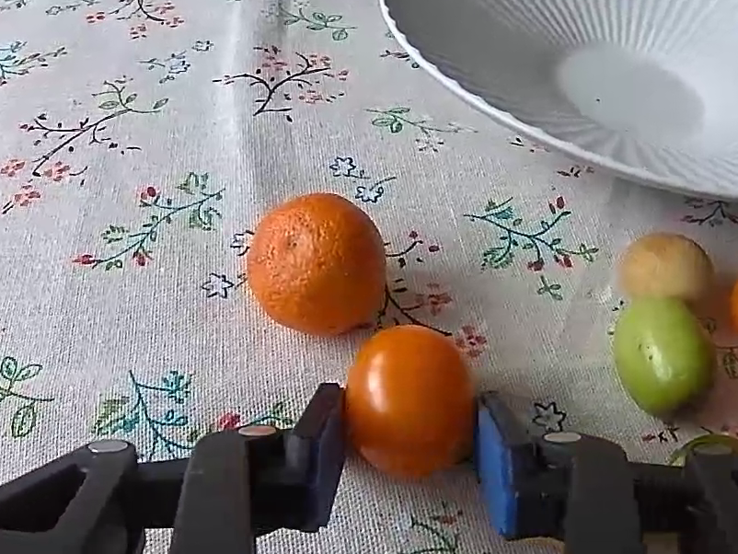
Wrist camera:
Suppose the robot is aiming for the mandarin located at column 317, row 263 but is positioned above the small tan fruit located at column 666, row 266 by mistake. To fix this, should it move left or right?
left
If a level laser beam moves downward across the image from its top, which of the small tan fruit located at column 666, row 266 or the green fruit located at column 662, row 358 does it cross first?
the small tan fruit
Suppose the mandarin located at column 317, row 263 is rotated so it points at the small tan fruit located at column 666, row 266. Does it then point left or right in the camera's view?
right
